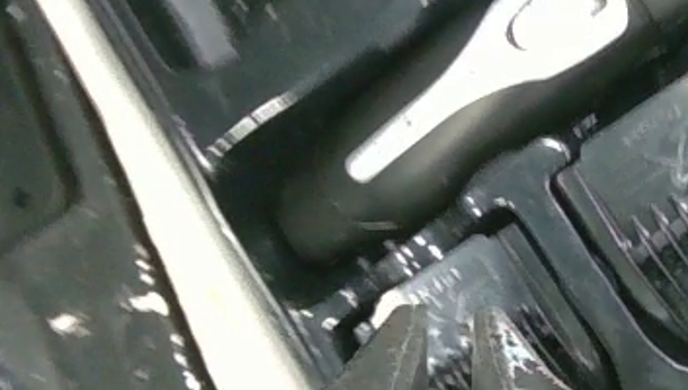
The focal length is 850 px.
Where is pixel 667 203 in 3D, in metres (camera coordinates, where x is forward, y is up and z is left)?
(0.171, -0.002, -0.068)

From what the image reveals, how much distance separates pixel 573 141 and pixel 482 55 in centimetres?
2.9

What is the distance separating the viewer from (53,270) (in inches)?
11.34

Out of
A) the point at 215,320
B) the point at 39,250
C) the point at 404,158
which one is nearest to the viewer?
the point at 404,158

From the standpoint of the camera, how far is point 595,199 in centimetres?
17.7

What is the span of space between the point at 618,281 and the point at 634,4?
6.0cm

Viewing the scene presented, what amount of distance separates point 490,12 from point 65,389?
18.6 cm

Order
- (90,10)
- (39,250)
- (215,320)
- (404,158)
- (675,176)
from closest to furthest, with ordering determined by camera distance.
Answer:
(675,176)
(404,158)
(90,10)
(215,320)
(39,250)

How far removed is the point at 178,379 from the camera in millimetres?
271

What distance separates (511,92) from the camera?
0.614ft

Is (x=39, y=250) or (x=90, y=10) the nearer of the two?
(x=90, y=10)

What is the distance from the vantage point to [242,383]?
0.26 metres

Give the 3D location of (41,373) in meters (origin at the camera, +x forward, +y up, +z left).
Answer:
(0.288, -0.057, 0.096)

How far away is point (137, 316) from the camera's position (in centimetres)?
27.7

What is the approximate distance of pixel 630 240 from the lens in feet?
0.57

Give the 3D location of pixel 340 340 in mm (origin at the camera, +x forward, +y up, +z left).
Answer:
(200, -34, 0)

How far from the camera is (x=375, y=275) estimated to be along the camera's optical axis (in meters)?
0.20

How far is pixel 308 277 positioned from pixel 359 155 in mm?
32

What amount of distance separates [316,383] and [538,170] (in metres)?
0.07

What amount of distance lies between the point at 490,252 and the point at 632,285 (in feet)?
0.11

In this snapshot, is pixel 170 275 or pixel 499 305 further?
pixel 170 275

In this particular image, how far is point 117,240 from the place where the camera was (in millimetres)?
281

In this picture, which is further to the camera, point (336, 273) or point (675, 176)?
point (336, 273)
